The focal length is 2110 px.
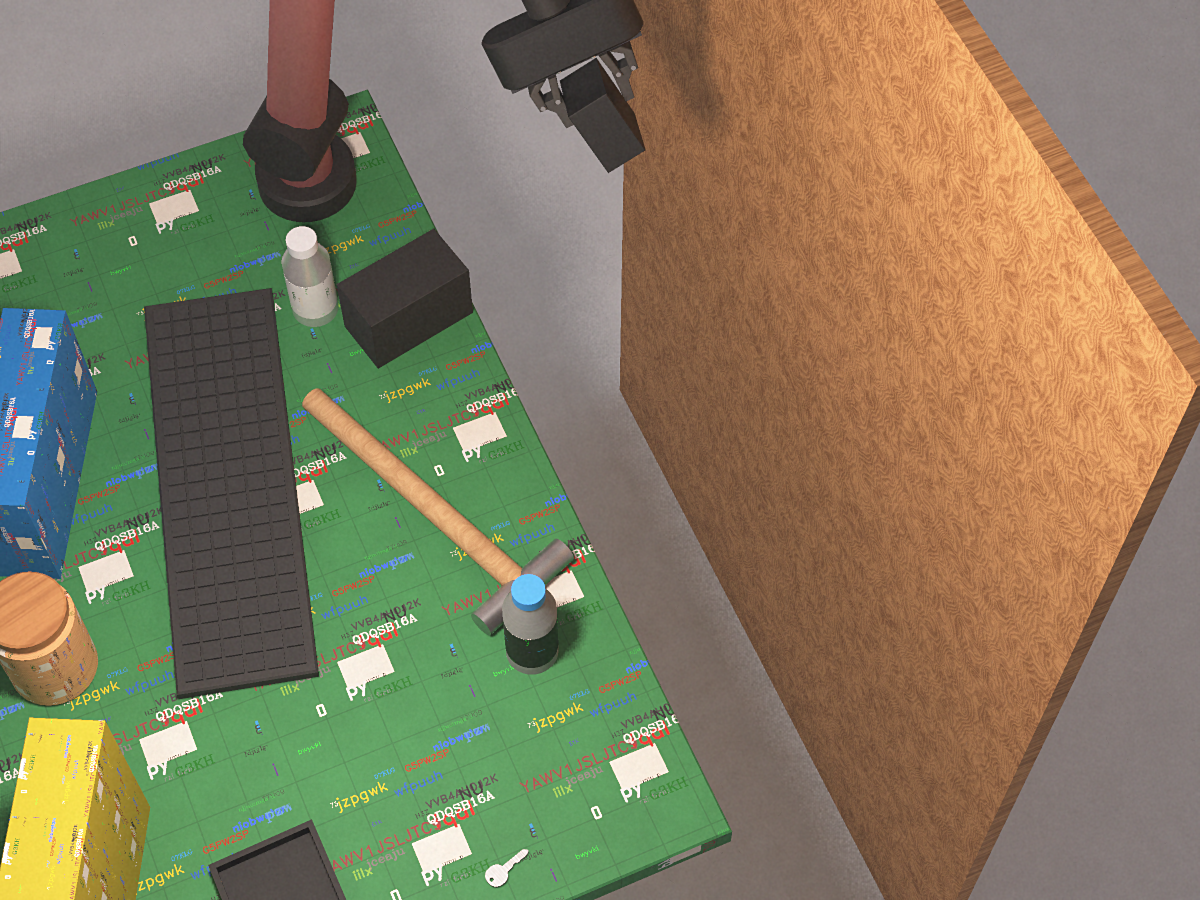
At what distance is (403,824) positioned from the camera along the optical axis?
6.172ft

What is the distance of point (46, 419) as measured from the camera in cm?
193.2

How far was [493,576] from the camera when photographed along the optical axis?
1988 millimetres

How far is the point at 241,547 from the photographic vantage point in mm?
2000

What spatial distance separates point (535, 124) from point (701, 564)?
820mm

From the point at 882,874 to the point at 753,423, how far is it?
62.6 centimetres

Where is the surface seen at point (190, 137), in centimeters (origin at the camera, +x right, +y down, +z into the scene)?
(-64.9, -49.5, 333.8)

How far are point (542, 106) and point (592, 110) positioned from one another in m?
0.05

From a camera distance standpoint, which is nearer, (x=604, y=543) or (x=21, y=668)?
(x=21, y=668)

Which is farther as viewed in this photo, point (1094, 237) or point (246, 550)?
point (246, 550)

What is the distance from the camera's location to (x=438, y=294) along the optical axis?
208.5 cm

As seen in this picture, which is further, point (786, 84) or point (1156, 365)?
point (786, 84)

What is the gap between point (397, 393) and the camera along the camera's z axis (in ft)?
6.91

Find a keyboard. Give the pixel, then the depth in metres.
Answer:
(228,496), 2.031 metres

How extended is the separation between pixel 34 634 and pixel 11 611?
0.03 meters

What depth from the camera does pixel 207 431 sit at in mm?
2064

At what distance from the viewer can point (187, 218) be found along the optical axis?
2213 mm

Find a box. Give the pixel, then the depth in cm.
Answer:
(40, 437), 191.6 cm

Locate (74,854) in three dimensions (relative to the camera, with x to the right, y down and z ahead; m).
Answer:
(-0.413, 0.318, 1.658)
